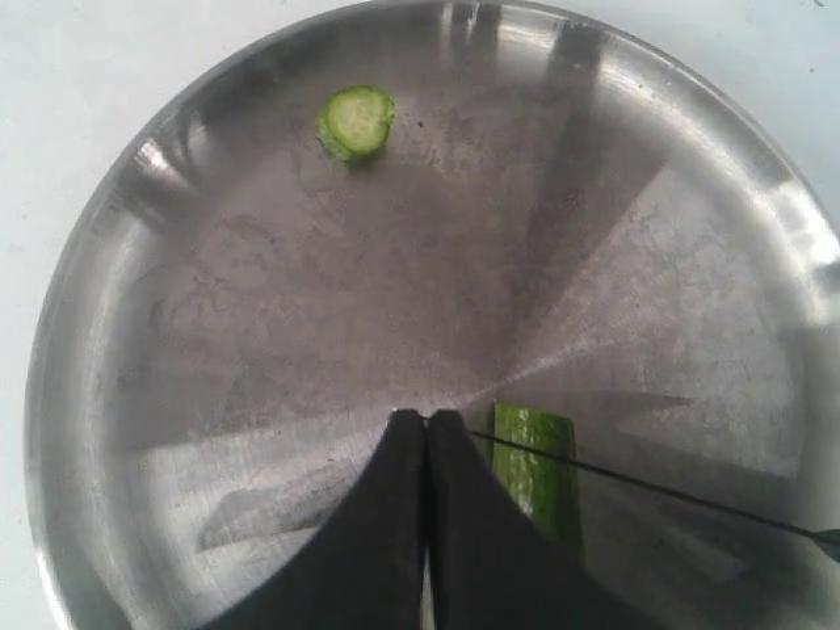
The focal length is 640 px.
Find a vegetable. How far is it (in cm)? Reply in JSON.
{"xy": [357, 117], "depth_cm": 20.5}
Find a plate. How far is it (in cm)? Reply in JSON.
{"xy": [575, 236], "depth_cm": 21.7}
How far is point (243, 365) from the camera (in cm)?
18.8
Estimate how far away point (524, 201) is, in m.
0.217
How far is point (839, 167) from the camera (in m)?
0.235
